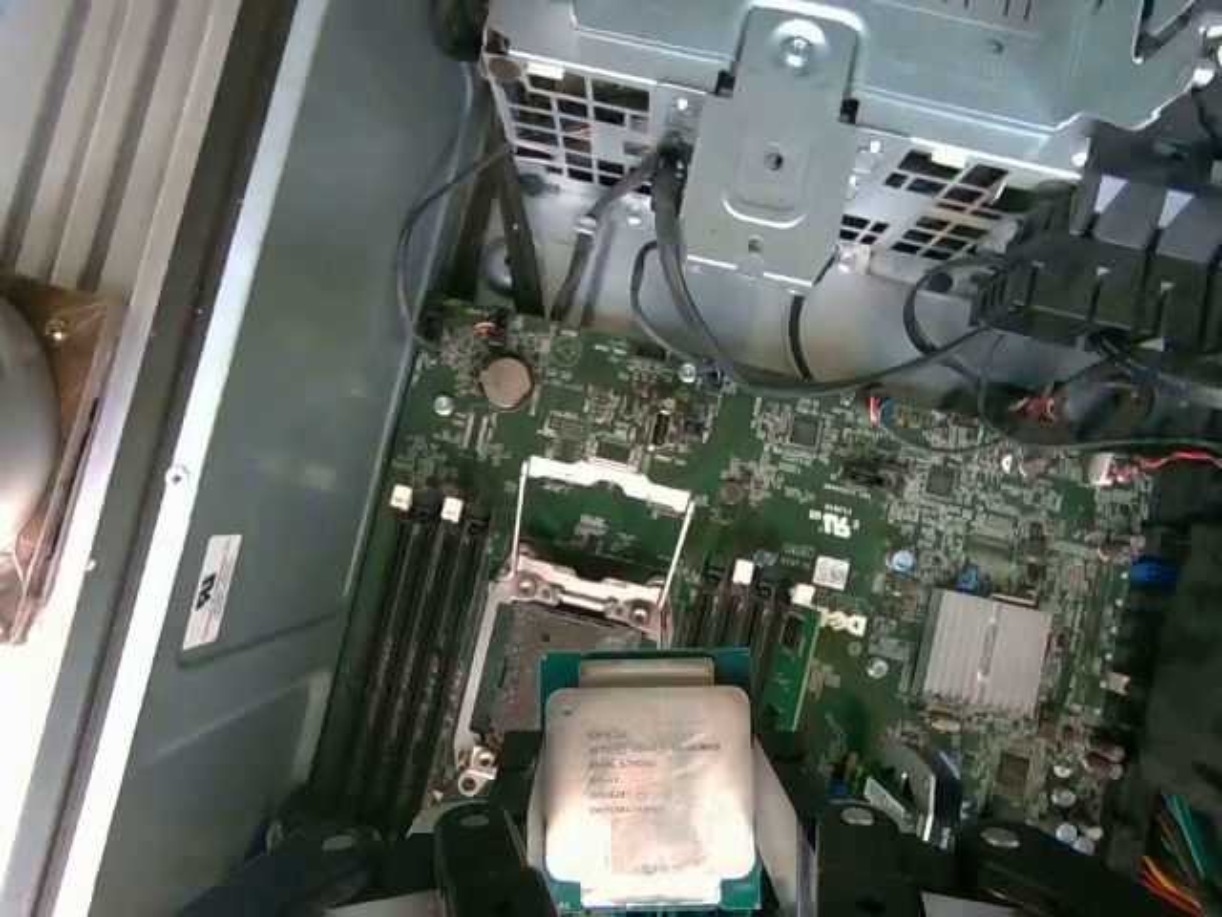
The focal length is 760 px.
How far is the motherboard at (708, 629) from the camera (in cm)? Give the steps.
Physical size ~ 30.3 cm
Endpoints: (365, 553), (1102, 717)
Size in the image = sqrt((1102 - 365)**2 + (717 - 553)**2) = 755 px
Depth = focal length * physical size / size in the image = 760 * 30.3 / 755 = 30.5 cm
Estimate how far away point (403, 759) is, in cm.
30.2
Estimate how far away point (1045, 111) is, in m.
0.231
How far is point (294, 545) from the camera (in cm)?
24.6
